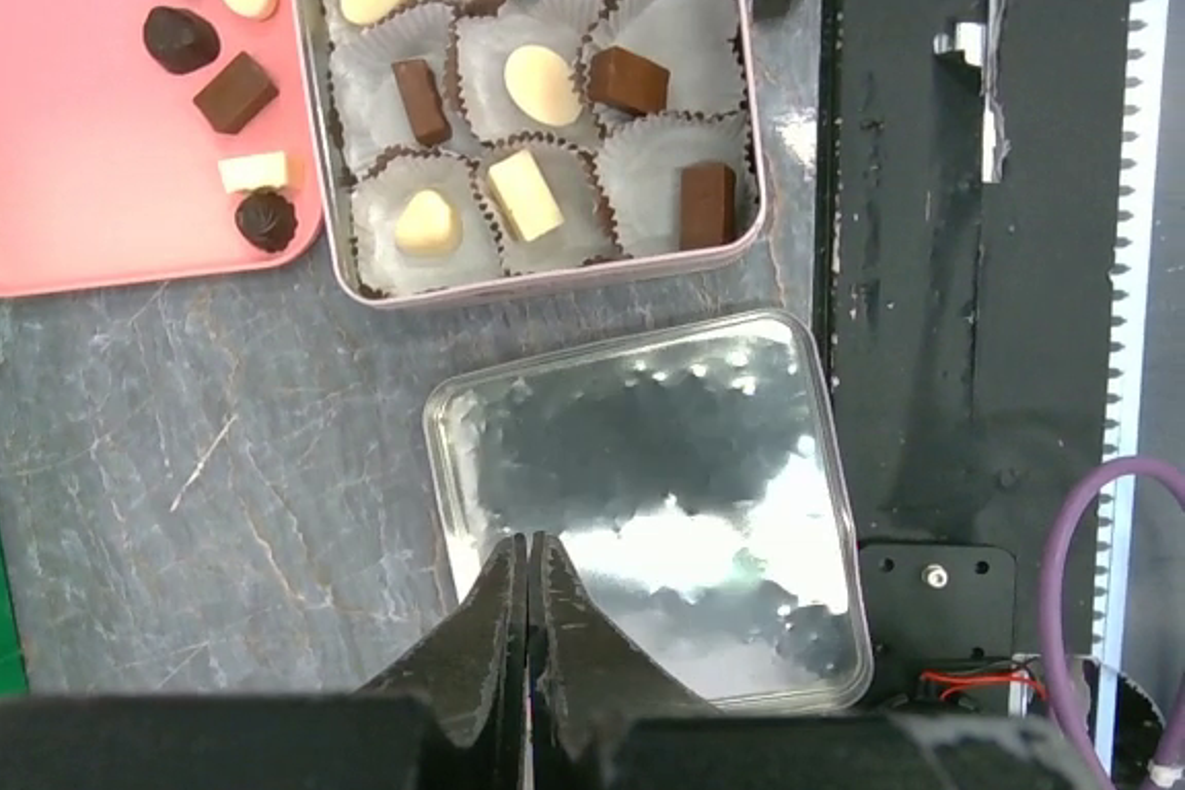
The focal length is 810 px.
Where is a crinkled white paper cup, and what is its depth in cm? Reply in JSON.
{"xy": [396, 274], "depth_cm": 38.5}
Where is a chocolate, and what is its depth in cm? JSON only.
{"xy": [235, 95], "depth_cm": 38.6}
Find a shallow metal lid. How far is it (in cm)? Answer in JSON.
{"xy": [675, 451], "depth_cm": 38.5}
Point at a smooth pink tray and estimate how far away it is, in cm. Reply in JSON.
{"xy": [77, 153], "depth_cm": 42.0}
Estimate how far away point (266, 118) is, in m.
0.398
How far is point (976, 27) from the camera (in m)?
0.338
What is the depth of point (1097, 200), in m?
0.337
